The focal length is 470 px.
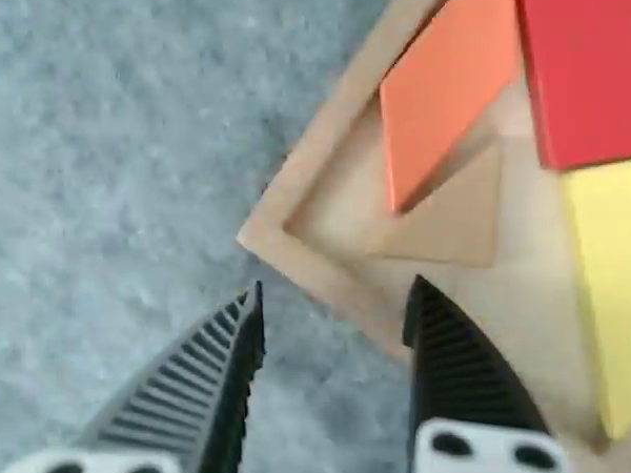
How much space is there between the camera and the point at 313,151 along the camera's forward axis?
0.13m

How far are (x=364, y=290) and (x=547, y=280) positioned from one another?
48 mm

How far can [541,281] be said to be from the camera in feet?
0.42

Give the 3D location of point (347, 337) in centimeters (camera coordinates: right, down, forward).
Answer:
(1.0, 3.0, 14.0)

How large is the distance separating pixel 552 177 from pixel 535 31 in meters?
0.04

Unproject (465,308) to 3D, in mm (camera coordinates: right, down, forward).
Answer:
(41, 20, 131)

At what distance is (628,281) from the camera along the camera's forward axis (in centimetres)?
11.9

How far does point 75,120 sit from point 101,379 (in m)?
0.09

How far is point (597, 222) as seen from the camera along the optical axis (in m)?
0.12

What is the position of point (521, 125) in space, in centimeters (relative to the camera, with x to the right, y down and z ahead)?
(5.4, -2.9, 12.6)

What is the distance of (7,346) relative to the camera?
0.533 feet

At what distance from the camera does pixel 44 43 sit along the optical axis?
6.25 inches

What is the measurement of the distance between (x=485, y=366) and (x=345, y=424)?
62mm

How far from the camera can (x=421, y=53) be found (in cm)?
12.0

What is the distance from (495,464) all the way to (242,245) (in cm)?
9.6

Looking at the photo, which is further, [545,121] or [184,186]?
[184,186]

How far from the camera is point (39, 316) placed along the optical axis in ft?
0.53

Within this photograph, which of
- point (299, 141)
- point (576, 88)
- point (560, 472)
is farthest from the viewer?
point (299, 141)

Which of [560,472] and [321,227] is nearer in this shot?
[560,472]

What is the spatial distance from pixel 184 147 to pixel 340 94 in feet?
0.17

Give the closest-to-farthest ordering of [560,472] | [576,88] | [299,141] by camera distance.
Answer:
[560,472] < [576,88] < [299,141]

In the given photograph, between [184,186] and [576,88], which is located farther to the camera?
[184,186]

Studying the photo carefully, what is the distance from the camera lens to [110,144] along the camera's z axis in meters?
0.15
